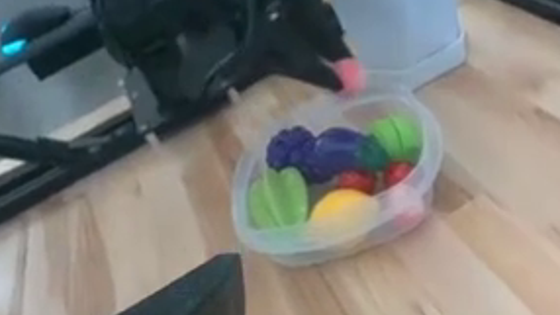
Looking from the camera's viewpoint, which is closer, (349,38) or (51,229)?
(349,38)

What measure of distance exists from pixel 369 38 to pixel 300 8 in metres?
0.125

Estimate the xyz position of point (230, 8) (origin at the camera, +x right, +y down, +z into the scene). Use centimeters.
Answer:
(-3.5, -11.0, 47.7)

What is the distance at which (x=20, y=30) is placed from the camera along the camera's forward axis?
1100 millimetres

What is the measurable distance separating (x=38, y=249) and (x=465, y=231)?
455 millimetres

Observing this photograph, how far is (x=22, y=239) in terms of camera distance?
0.722 meters

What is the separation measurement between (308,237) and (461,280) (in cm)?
11.1

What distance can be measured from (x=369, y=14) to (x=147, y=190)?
0.296 m

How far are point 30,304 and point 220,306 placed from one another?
57.9 cm

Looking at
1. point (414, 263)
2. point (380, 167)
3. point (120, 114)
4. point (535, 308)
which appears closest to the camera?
point (535, 308)

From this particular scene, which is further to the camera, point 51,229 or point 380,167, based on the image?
point 51,229

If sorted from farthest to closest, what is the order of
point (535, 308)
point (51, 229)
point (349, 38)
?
point (51, 229)
point (349, 38)
point (535, 308)

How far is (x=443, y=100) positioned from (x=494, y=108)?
5.8 centimetres

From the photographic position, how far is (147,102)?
0.795 meters

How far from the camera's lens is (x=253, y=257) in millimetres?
531

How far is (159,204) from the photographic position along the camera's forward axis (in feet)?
2.164

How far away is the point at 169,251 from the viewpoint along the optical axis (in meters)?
0.589

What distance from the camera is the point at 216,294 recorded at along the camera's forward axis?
0.297ft

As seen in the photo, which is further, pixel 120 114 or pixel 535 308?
pixel 120 114

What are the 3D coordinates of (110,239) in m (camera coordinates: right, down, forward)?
(-0.163, 0.081, 0.646)

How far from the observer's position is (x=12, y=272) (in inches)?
26.55

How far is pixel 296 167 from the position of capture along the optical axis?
0.535m

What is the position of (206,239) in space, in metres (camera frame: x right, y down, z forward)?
(-0.064, 0.073, 0.577)
